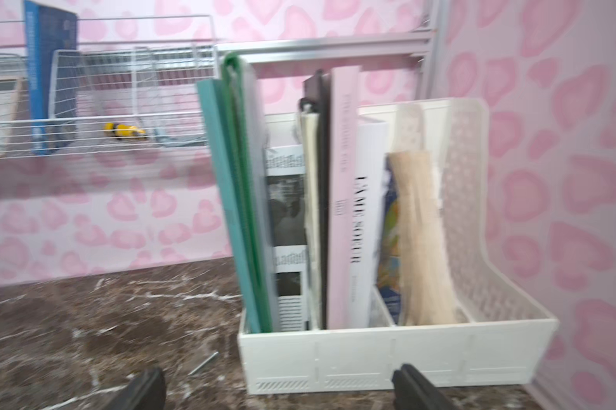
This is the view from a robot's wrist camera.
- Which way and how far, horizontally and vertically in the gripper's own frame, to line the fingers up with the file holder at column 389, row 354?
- Move 4.8 in right and 5.7 in down.
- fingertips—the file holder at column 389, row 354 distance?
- Close to 9.2 in.
